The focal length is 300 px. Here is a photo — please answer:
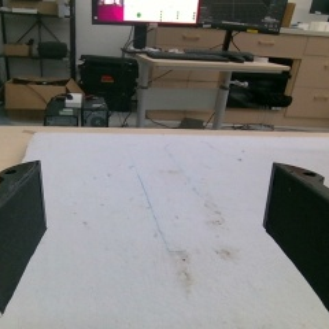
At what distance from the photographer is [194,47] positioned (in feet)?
7.963

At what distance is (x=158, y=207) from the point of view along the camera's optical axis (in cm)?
28.6

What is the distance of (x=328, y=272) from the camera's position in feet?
0.273

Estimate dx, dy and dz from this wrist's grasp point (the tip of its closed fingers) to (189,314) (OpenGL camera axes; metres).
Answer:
(0.020, -0.083, -0.068)

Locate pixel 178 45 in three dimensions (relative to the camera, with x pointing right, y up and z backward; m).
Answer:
(0.107, 0.947, -2.405)

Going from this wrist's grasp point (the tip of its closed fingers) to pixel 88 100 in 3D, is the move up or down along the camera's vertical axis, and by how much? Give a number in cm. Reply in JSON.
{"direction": "up", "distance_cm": 41.6}

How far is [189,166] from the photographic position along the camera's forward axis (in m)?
0.386

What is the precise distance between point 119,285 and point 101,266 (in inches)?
0.84

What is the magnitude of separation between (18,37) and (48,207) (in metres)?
3.090

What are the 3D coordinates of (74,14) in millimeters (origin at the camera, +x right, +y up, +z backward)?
(-824, 1378, -2635)

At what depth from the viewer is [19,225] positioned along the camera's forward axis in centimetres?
7.5

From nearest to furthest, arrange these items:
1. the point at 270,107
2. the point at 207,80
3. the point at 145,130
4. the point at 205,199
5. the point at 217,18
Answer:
the point at 205,199
the point at 145,130
the point at 217,18
the point at 207,80
the point at 270,107

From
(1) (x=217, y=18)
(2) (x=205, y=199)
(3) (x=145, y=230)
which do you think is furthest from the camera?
(1) (x=217, y=18)

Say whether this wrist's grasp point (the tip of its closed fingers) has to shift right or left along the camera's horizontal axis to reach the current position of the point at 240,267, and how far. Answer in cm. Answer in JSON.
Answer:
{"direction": "right", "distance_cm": 6.0}

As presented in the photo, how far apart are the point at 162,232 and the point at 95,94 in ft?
8.203

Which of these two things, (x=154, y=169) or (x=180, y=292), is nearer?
(x=180, y=292)

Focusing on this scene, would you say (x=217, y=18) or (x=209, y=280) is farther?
(x=217, y=18)

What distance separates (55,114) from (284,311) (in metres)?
1.652

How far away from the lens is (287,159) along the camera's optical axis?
0.449 m

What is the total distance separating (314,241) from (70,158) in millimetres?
320

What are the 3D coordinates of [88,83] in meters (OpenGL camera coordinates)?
(-0.668, 0.714, -2.540)

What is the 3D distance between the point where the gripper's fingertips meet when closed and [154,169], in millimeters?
251

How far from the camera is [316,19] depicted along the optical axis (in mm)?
2986

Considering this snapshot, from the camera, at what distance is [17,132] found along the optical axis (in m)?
0.483

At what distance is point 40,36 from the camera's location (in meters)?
2.776

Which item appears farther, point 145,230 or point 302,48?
point 302,48

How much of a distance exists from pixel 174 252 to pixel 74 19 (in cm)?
291.4
